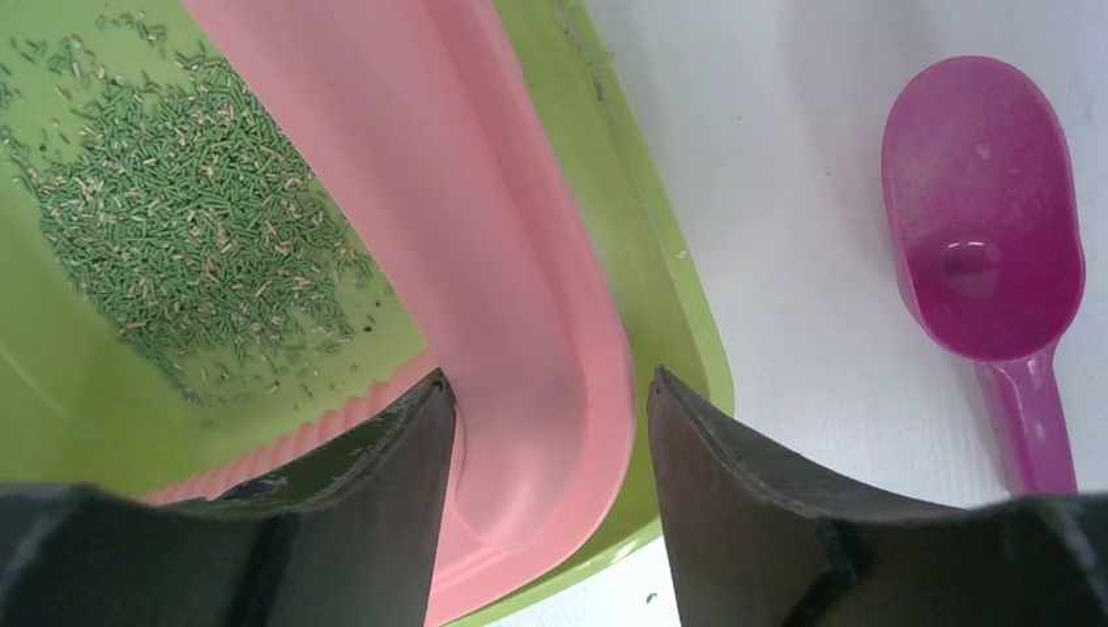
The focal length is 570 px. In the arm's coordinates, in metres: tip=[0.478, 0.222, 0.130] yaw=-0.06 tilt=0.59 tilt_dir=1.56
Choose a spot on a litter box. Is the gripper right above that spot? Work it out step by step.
Litter box: pixel (136, 417)
Going straight down, the gripper lands at: (552, 377)
Error right in the picture ≈ -0.204 m
Error up in the picture ≈ -0.067 m
Picture right, in the arm's axes = (cos(yaw), sin(yaw)) = (cos(-0.06), sin(-0.06)) = (0.998, -0.060)
Picture up, in the arm's axes = (-sin(yaw), cos(yaw)) = (0.060, 0.998)
Move = error right × picture right + error up × picture up = -0.204 × (0.998, -0.060) + (-0.067) × (0.060, 0.998) = (-0.208, -0.055) m
New position = tip + move = (0.478, 0.222) + (-0.208, -0.055) = (0.270, 0.167) m
Length of the move = √((-0.208)² + (-0.055)²) = 0.215 m
Lined up (within 0.02 m)? 0.215 ≥ 0.02, so no
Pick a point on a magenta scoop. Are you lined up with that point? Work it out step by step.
Magenta scoop: pixel (975, 156)
Going straight down, the gripper lands at: (552, 377)
Error right in the picture ≈ 0.156 m
Error up in the picture ≈ 0.054 m
Picture right, in the arm's axes = (cos(yaw), sin(yaw)) = (cos(-0.06), sin(-0.06)) = (0.998, -0.060)
Picture up, in the arm's axes = (-sin(yaw), cos(yaw)) = (0.060, 0.998)
Move = error right × picture right + error up × picture up = 0.156 × (0.998, -0.060) + 0.054 × (0.060, 0.998) = (0.159, 0.045) m
New position = tip + move = (0.478, 0.222) + (0.159, 0.045) = (0.637, 0.267) m
Length of the move = √(0.159² + 0.045²) = 0.165 m
Lined up (within 0.02 m)? 0.165 ≥ 0.02, so no
